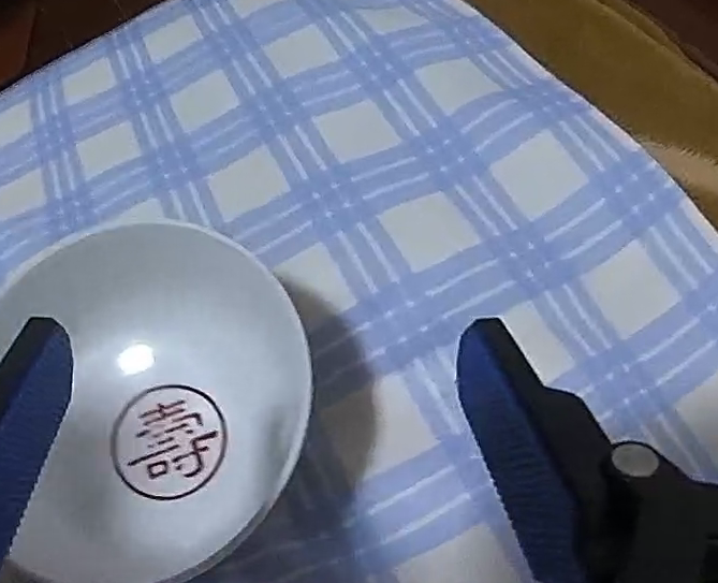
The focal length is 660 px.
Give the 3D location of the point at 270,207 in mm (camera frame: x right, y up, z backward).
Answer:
(-34, 32, -251)

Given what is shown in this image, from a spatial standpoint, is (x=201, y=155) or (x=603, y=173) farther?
(x=201, y=155)

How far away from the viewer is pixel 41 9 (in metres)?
1.18

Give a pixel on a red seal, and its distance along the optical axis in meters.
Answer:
[150, 430], 0.211 meters

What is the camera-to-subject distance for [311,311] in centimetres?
22.7

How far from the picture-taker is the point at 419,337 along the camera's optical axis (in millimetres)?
216

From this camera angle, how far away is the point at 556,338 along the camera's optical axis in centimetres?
21.1

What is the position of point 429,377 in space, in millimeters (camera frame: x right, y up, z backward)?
(23, -28, -209)

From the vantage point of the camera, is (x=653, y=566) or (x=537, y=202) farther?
(x=537, y=202)

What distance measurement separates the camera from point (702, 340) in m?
0.21

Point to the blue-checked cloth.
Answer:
(375, 130)

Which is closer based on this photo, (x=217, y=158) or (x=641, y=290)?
(x=641, y=290)

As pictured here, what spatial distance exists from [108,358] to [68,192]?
99 millimetres

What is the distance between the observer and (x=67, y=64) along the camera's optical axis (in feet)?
1.07

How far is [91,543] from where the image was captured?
180 mm

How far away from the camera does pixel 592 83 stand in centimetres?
26.9

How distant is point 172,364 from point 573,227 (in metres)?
0.15

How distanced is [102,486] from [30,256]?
114 mm

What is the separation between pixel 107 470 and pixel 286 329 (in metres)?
0.09
